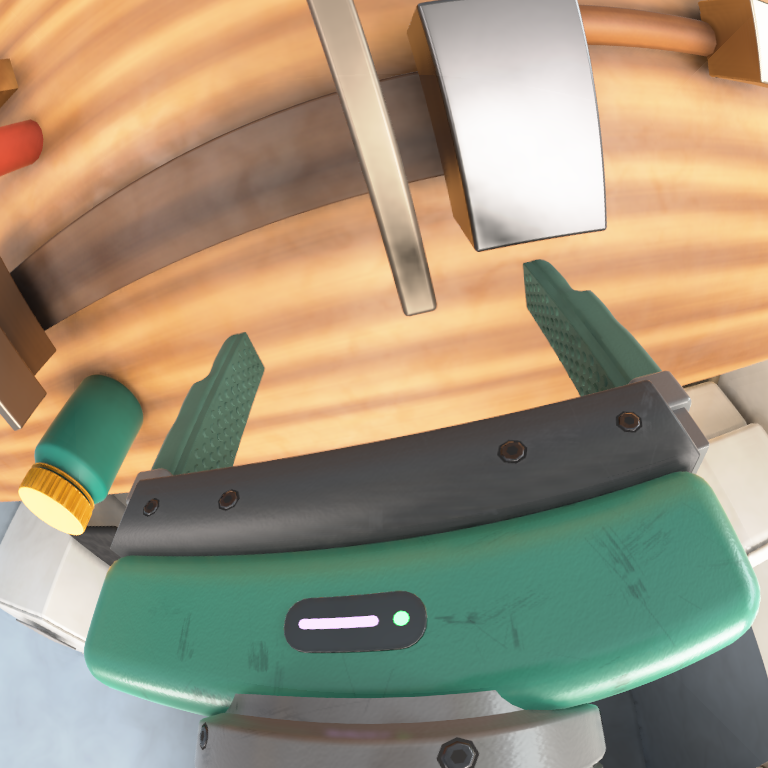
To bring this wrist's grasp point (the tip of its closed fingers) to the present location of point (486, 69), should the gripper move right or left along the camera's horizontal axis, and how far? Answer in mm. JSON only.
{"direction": "right", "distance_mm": 35}

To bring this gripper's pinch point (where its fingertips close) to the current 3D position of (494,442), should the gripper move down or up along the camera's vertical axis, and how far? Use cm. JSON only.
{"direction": "down", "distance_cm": 3.6}

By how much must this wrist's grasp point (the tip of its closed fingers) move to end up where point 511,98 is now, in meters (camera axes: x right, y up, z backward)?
(0.045, 0.074, 0.042)

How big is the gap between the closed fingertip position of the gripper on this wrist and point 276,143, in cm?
11.8

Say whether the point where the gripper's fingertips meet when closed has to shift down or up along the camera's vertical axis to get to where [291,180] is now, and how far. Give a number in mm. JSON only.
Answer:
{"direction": "up", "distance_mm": 84}

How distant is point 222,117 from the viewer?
18.2cm

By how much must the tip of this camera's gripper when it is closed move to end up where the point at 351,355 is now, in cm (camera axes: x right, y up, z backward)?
(-2.4, -0.5, -14.3)

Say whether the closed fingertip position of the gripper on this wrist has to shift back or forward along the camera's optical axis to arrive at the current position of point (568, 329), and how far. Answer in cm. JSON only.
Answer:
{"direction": "back", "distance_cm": 4.7}

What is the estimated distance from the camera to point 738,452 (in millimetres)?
1047

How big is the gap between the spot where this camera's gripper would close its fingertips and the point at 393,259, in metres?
0.034

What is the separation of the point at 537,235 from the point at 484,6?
9.2 cm

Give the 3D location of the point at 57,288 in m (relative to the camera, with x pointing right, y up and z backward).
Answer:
(-0.244, 0.071, -0.218)

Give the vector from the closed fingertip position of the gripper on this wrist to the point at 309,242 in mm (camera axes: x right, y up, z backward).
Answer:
(-48, 64, -87)

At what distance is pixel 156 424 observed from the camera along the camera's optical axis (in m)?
0.340

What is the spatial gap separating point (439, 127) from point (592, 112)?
0.206ft

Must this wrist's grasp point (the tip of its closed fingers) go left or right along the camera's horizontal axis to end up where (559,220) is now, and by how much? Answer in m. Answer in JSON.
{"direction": "right", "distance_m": 0.070}

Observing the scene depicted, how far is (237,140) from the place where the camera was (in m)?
0.173

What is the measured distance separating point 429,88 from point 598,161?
7.3cm

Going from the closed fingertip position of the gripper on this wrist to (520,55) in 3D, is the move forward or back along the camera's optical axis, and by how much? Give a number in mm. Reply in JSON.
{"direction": "back", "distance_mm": 53}

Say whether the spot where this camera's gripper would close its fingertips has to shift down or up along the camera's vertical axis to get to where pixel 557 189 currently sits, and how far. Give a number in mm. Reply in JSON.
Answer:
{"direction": "up", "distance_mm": 49}
